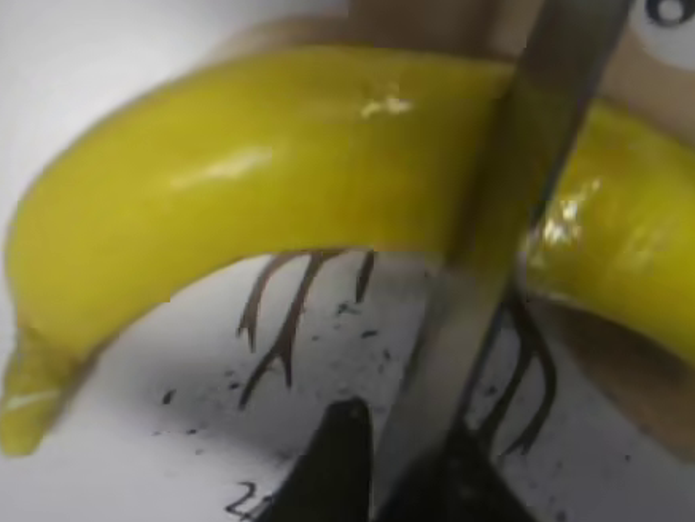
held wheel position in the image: not in the image
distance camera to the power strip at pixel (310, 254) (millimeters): not visible
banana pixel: (264, 166)
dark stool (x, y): not visible
